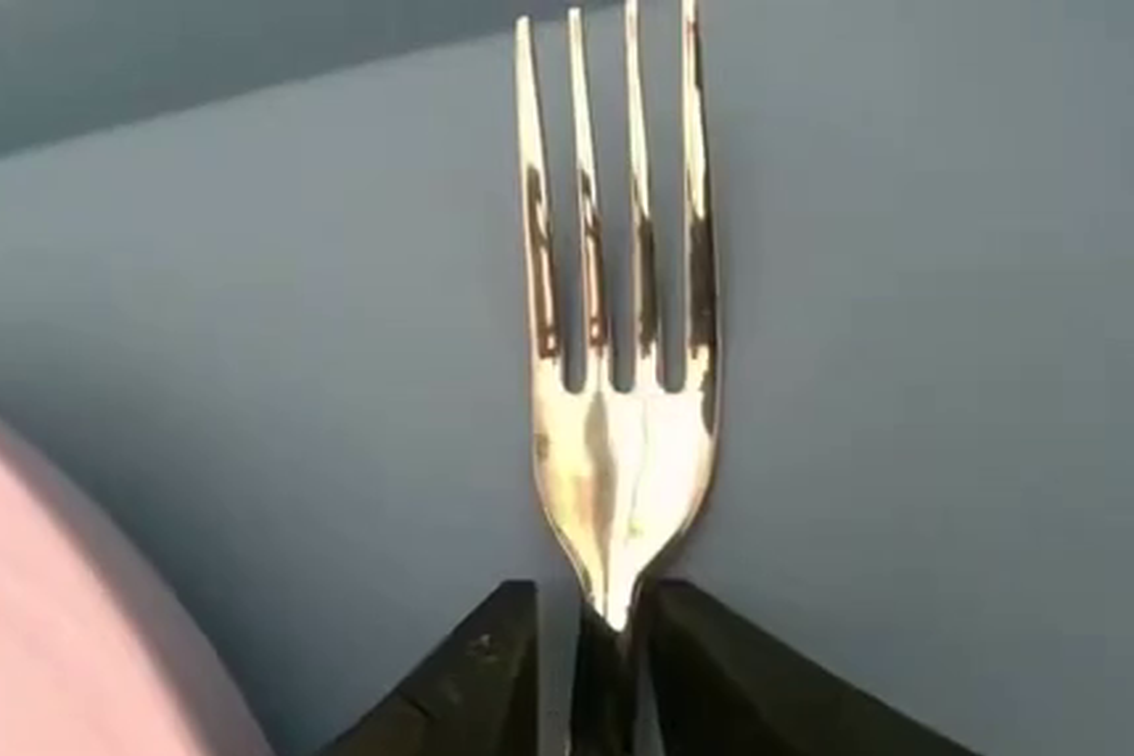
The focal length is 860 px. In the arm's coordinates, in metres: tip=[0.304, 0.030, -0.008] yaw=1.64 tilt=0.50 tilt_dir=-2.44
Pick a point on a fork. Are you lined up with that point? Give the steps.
Fork: pixel (622, 437)
Where the gripper would land: (599, 633)
Offset right in the image ≈ 0.004 m
Offset up in the image ≈ 0.026 m
Image right, in the arm's axes = (cos(yaw), sin(yaw)) = (cos(1.64), sin(1.64)) = (-0.069, 0.998)
Image up, in the arm's axes = (-sin(yaw), cos(yaw)) = (-0.998, -0.069)
Move = offset right × image right + offset up × image up = 0.004 × (-0.069, 0.998) + 0.026 × (-0.998, -0.069) = (-0.026, 0.002) m
Target = tip + move = (0.304, 0.030) + (-0.026, 0.002) = (0.278, 0.032) m
Length of the move = √((-0.026)² + 0.002²) = 0.026 m
Lined up (within 0.02 m)? 0.026 ≥ 0.02, so no
